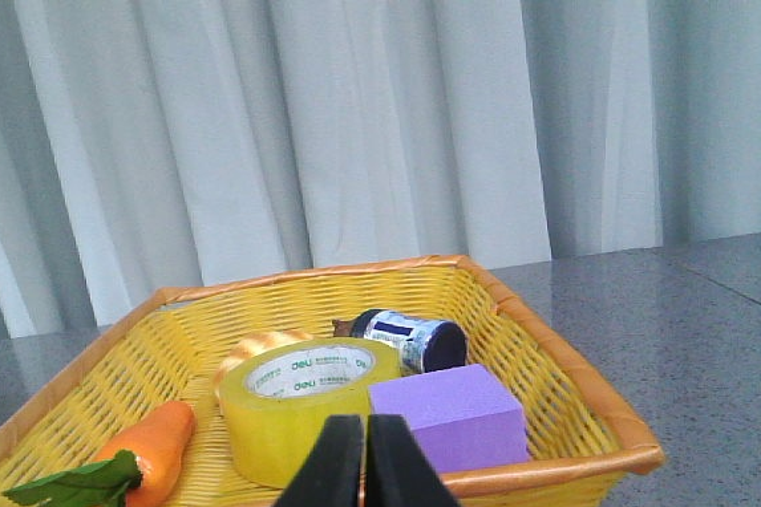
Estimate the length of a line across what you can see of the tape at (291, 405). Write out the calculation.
Real size ≈ 11.0 cm
Opposite edges: (231, 451), (362, 339)
Size in pixels = √((362 − 231)² + (451 − 339)²) = 172 px
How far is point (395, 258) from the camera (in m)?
0.77
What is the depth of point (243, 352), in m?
0.48
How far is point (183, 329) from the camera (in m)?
0.56
